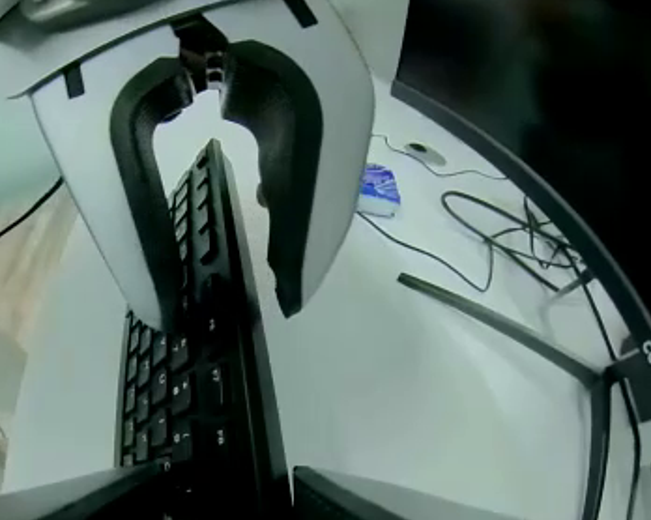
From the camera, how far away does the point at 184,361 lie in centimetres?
9.6

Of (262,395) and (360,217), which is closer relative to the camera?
(262,395)

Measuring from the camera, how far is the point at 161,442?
82 mm

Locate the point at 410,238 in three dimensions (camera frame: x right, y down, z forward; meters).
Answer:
(0.089, -0.023, 0.313)

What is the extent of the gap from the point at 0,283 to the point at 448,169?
73.69 inches

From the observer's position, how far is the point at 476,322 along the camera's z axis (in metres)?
0.254

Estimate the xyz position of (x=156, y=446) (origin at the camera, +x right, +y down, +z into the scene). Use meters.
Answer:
(-0.065, 0.074, 0.083)

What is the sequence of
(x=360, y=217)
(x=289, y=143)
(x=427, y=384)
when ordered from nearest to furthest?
(x=289, y=143) < (x=427, y=384) < (x=360, y=217)

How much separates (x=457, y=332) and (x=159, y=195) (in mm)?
244

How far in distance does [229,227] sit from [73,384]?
0.165 meters

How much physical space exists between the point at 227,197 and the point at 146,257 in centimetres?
6.0

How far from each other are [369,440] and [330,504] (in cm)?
12.3

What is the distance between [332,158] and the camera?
96 mm

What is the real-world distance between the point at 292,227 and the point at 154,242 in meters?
0.047

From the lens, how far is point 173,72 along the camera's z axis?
7.2cm

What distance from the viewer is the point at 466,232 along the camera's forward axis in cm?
34.5

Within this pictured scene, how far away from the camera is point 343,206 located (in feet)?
0.335

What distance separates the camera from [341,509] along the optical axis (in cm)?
5.4

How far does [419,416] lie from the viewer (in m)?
0.185

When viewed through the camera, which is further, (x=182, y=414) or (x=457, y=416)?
(x=457, y=416)

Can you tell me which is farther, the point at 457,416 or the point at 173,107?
the point at 457,416

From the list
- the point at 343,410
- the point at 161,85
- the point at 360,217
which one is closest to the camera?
the point at 161,85

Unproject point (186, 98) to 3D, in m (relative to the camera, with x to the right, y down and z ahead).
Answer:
(-0.045, -0.061, 0.090)
